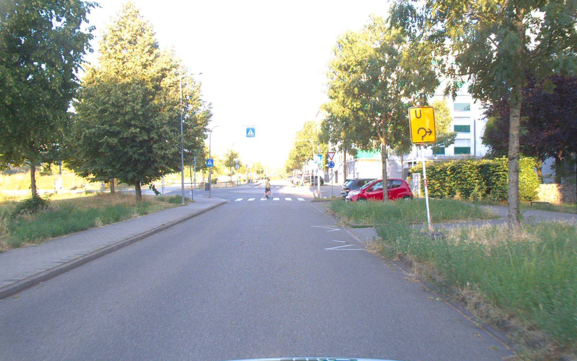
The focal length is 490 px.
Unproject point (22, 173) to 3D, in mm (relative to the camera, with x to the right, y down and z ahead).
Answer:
(-41838, -645, 75035)

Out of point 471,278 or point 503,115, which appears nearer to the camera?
point 471,278

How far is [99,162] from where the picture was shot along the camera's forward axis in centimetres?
2791

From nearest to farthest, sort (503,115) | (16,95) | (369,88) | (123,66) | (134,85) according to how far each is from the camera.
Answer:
(16,95)
(369,88)
(503,115)
(134,85)
(123,66)

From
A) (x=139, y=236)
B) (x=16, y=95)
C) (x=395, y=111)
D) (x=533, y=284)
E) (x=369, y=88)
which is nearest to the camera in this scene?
(x=533, y=284)

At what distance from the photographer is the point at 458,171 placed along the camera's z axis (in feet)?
88.3

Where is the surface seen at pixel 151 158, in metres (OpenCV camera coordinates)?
(-8.09, -1.02, 27.73)

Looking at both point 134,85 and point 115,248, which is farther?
point 134,85

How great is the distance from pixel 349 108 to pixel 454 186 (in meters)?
10.1

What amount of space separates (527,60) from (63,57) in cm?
1071

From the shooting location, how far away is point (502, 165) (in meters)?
21.7

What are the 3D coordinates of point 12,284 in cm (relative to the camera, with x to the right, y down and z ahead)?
(-401, 146, 693)

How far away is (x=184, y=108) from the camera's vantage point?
30.3m

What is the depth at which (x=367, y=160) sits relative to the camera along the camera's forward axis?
218 feet

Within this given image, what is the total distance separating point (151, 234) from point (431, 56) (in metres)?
8.95

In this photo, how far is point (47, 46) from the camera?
1026 centimetres

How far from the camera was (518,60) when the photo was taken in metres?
9.13

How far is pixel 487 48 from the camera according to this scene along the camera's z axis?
878cm

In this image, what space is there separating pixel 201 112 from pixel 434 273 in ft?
82.7

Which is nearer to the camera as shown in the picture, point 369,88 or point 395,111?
point 369,88

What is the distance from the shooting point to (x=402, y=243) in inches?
375

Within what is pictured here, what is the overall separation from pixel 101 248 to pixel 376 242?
6.07 metres

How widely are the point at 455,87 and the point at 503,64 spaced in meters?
2.41
